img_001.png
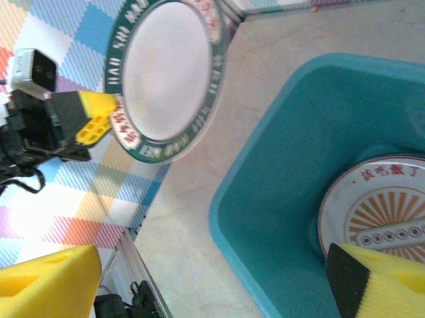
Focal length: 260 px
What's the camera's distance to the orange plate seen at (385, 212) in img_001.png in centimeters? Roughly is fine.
Estimated at 31 centimeters.
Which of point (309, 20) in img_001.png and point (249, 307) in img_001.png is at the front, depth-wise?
That would be point (249, 307) in img_001.png.
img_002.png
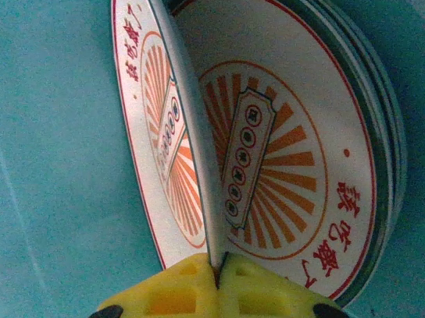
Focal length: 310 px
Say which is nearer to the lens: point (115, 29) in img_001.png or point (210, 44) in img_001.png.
Point (210, 44) in img_001.png.
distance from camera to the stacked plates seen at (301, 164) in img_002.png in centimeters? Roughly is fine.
Maybe 14 centimeters.
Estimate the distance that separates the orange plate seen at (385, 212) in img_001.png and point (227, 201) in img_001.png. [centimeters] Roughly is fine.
Somewhere around 19 centimeters.
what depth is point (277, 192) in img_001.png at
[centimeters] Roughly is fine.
33 centimeters, roughly.
